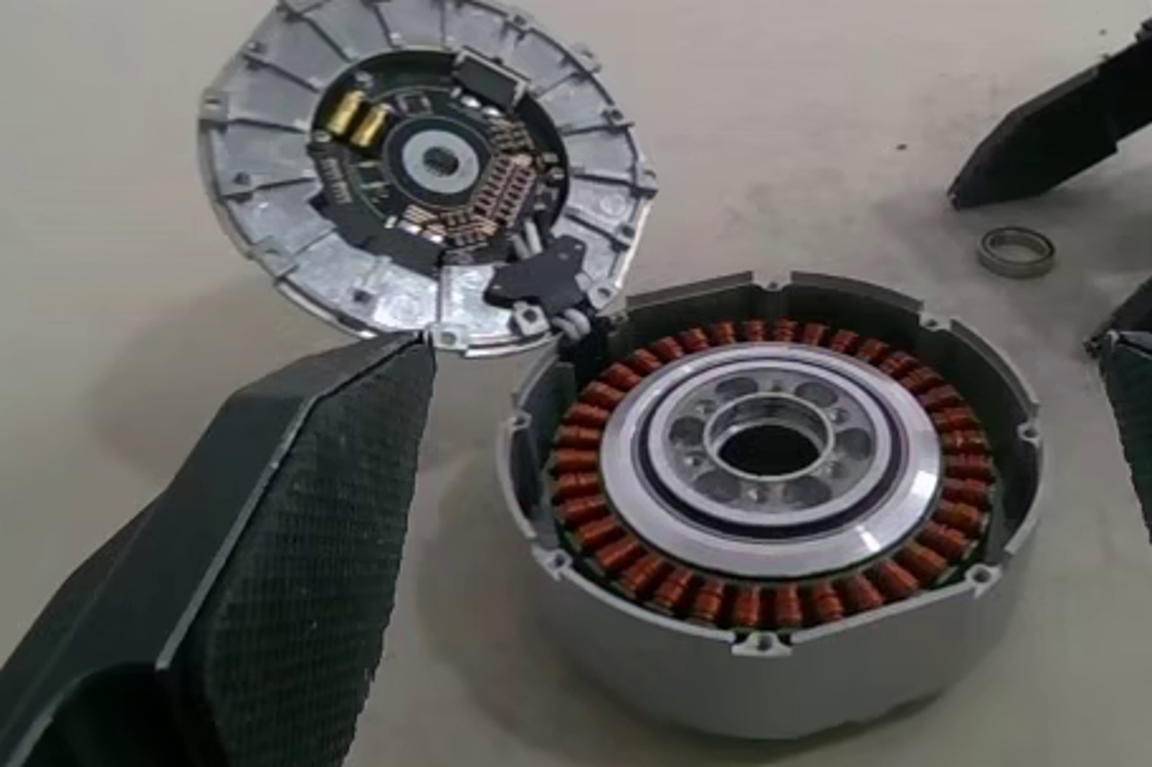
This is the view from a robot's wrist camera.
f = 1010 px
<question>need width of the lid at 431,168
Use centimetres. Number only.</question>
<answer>7.5</answer>
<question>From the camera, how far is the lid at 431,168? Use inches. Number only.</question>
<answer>7.0</answer>
